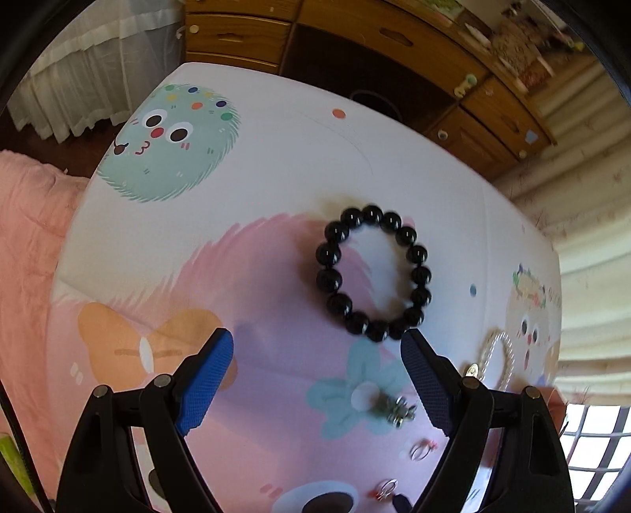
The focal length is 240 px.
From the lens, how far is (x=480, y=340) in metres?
0.180

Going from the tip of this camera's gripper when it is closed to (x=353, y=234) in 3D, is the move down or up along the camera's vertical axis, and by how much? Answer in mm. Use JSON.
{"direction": "up", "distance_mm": 58}

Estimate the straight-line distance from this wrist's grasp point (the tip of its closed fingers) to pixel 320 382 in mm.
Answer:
35

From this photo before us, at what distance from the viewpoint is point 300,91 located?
0.584 feet

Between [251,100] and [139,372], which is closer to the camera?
[139,372]

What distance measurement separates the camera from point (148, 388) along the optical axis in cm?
6.2

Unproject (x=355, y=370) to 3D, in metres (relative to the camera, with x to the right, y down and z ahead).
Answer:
(0.026, 0.065, 0.144)

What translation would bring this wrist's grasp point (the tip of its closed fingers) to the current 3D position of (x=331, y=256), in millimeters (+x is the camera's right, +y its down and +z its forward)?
(10, -42, 11)

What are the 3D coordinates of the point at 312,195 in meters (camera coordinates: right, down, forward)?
(-0.002, -0.049, 0.159)

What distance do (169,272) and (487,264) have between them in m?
0.271

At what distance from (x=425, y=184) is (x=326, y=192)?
0.328 ft

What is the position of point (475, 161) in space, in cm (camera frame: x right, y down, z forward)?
(56.9, -37.4, 65.9)

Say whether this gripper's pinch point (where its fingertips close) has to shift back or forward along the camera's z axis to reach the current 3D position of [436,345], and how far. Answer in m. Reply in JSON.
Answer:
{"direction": "forward", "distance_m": 0.034}

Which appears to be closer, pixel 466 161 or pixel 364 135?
pixel 364 135

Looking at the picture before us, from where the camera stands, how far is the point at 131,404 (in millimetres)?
57

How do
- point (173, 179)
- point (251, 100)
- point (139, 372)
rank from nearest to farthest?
point (139, 372) → point (173, 179) → point (251, 100)

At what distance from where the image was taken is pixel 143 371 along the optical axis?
108mm

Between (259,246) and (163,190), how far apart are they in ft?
0.251

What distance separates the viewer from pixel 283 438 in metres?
0.122

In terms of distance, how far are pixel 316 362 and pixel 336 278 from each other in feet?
0.170

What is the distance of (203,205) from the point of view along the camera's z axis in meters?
0.137

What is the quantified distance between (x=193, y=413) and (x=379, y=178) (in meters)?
0.190

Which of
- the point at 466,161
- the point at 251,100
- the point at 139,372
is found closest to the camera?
the point at 139,372

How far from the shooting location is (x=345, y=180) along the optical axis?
169 millimetres

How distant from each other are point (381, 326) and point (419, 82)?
67.7 centimetres

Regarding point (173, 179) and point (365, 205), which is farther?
point (365, 205)

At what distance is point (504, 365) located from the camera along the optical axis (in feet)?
0.617
